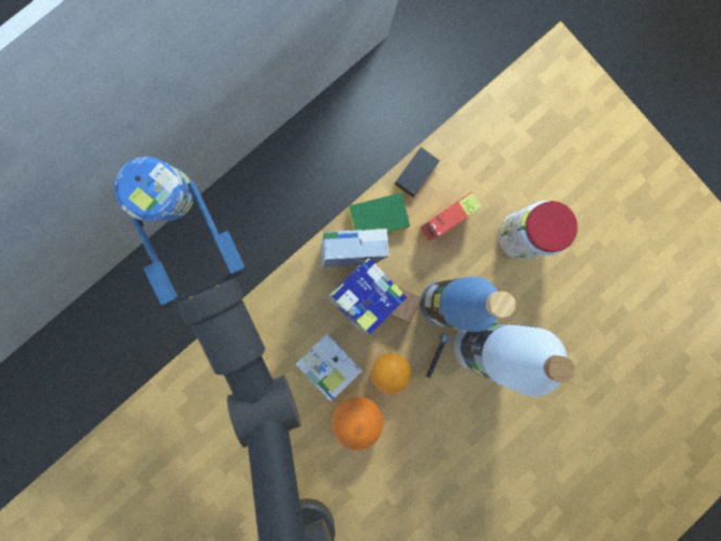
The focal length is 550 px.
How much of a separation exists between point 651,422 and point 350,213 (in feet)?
2.08

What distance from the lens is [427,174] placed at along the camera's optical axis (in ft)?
3.07

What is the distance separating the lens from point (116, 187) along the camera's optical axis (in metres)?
0.59

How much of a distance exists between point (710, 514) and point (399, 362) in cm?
60.2

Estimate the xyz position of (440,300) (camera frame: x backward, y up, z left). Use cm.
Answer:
(-79.7, -4.2, -11.5)

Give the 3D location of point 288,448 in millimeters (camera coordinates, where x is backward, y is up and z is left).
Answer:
(-667, -215, 88)

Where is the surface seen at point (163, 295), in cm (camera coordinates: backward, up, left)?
(-66.1, -3.0, 23.7)

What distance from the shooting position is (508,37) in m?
1.64

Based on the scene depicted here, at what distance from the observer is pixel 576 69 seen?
993 mm

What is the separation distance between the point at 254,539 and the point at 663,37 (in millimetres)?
1753

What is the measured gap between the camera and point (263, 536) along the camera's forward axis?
23.98 inches

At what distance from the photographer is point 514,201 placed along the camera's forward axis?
96.9 centimetres

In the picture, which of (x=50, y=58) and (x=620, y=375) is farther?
(x=620, y=375)

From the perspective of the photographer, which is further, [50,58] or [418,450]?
[418,450]

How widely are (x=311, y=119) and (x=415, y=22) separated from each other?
0.42m

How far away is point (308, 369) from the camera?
0.89 meters

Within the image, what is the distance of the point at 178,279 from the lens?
151.1cm

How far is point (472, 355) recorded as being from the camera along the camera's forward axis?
838 millimetres

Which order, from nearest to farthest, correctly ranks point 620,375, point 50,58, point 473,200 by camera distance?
point 50,58
point 473,200
point 620,375

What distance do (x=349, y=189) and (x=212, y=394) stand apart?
32.30 inches

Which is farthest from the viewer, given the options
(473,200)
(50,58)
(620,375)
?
(620,375)

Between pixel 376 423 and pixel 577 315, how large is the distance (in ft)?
1.32
